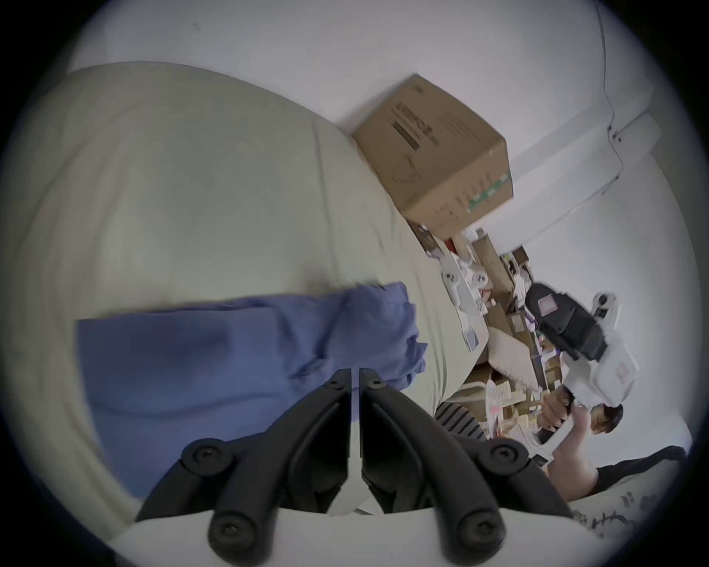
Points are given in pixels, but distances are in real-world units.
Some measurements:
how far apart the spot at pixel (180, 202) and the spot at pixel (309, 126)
~61.2 cm
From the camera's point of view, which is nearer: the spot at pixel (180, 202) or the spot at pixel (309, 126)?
the spot at pixel (180, 202)
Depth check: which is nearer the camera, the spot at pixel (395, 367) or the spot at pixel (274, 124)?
the spot at pixel (395, 367)
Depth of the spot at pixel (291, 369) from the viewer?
~20.2 cm
